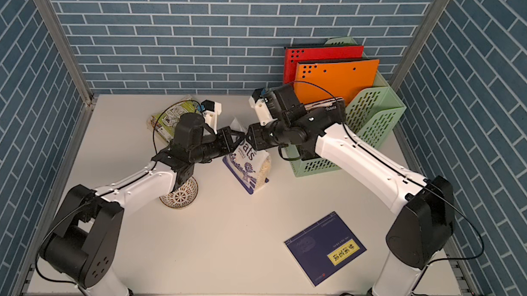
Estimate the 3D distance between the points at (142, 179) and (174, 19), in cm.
61.7
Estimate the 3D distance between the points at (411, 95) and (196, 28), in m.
0.798
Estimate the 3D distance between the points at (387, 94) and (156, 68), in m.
0.776
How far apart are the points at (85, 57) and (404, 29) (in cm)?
110.5
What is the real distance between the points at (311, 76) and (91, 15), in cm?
71.5
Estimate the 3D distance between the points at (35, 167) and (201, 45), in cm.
64.2
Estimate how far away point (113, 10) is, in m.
0.990
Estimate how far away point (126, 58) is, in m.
1.138
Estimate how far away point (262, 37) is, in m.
1.057
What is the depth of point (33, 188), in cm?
92.2
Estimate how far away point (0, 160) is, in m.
0.783
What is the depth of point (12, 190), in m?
0.831
